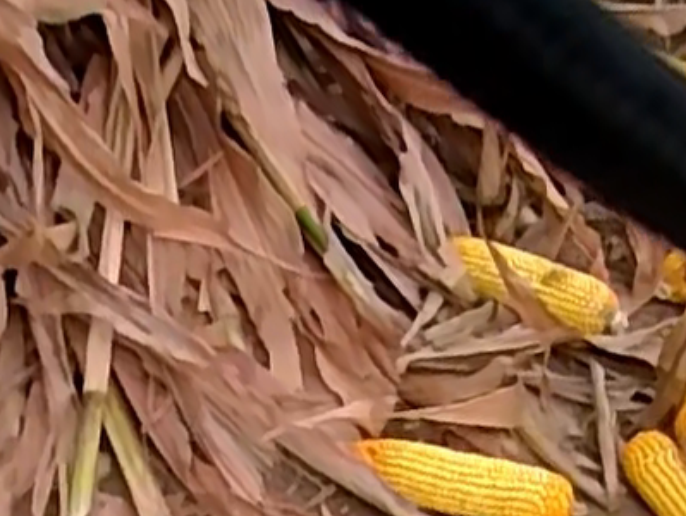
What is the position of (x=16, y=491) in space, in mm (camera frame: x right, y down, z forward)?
(-269, 193, 961)

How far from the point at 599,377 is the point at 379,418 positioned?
0.207 metres

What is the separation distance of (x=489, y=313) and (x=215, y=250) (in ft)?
0.853

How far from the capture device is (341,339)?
3.447ft

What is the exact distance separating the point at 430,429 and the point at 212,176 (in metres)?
0.317

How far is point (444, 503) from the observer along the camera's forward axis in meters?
0.936

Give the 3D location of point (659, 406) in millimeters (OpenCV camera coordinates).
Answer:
(283, 134, 994)

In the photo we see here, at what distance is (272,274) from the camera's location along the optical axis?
1.083 metres

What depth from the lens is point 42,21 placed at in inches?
38.85

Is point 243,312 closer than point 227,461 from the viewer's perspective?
No

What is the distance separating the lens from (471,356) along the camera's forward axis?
3.365 feet

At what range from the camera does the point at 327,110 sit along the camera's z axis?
114.2 centimetres

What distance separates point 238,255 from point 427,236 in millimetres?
191

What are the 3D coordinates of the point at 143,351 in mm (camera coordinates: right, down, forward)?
(-170, 80, 989)

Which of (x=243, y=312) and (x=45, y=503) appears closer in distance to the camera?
(x=45, y=503)

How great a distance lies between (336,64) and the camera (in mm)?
1061

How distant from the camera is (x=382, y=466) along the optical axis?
0.952 m

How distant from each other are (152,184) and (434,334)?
284 mm

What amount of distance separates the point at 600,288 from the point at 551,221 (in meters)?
0.106

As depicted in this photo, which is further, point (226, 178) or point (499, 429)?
point (226, 178)

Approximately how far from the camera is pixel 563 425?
100.6 centimetres
